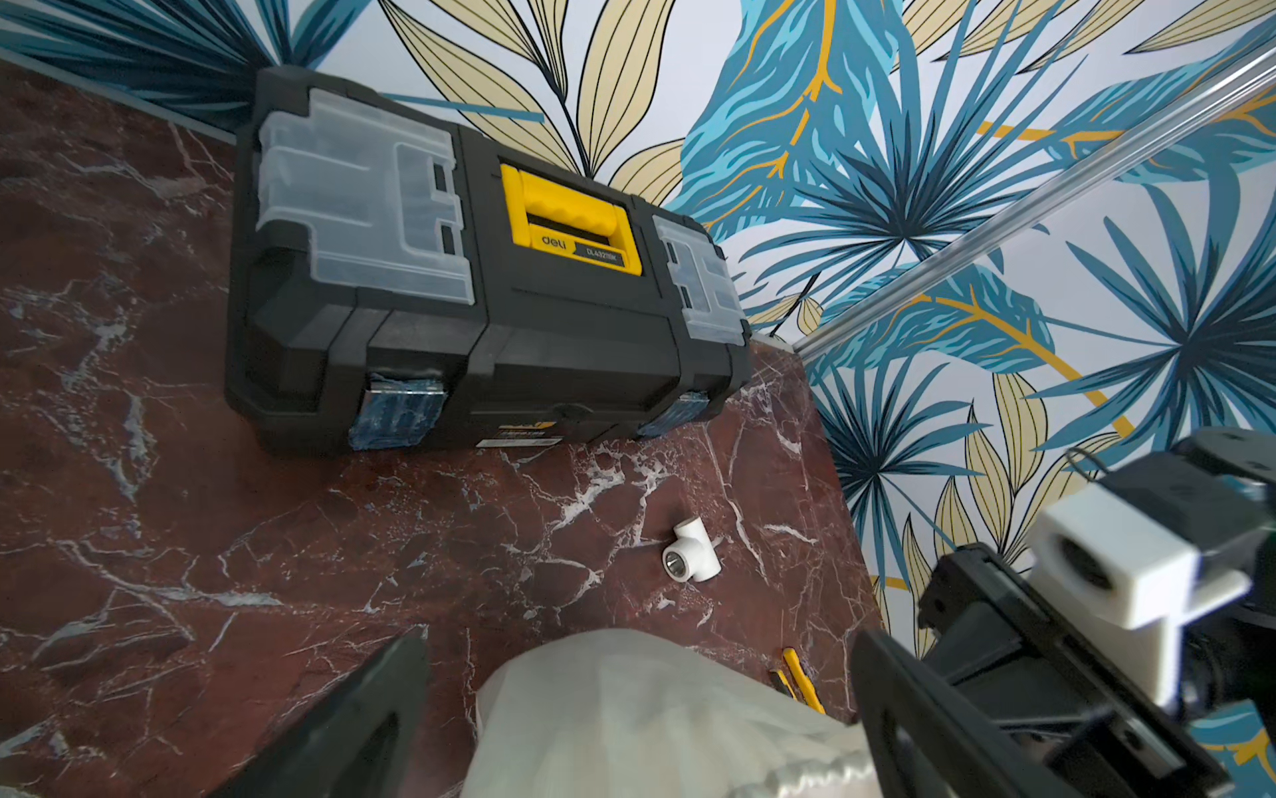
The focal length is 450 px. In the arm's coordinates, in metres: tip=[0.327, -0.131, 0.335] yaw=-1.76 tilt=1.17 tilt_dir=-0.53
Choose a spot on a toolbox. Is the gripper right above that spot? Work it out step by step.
Toolbox: at (467, 300)
Where the gripper would land: (348, 692)
Error right in the picture ≈ -0.026 m (measured in the arm's xy plane; from this camera angle, the point appears right of the landing spot)
Error up in the picture ≈ 0.184 m
Picture right, in the arm's axes = (cos(yaw), sin(yaw)) = (cos(-1.76), sin(-1.76)) = (-0.188, -0.982)
Picture up, in the arm's axes = (-sin(yaw), cos(yaw)) = (0.982, -0.188)
Move = error right × picture right + error up × picture up = -0.026 × (-0.188, -0.982) + 0.184 × (0.982, -0.188) = (0.186, -0.009) m
New position = tip + move = (0.327, -0.131) + (0.186, -0.009) = (0.513, -0.140) m
Distance to move = √(0.186² + (-0.009)²) = 0.186 m
Lined up (within 0.02 m)? 0.186 ≥ 0.02, so no
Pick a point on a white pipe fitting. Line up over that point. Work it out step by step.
White pipe fitting: at (688, 558)
Where the gripper would land: (348, 692)
Error right in the picture ≈ 0.285 m
Error up in the picture ≈ 0.121 m
Picture right, in the arm's axes = (cos(yaw), sin(yaw)) = (cos(-1.76), sin(-1.76)) = (-0.188, -0.982)
Picture up, in the arm's axes = (-sin(yaw), cos(yaw)) = (0.982, -0.188)
Move = error right × picture right + error up × picture up = 0.285 × (-0.188, -0.982) + 0.121 × (0.982, -0.188) = (0.065, -0.303) m
New position = tip + move = (0.327, -0.131) + (0.065, -0.303) = (0.392, -0.434) m
Distance to move = √(0.065² + (-0.303)²) = 0.310 m
Lined up before the move (within 0.02 m)? 0.310 ≥ 0.02, so no
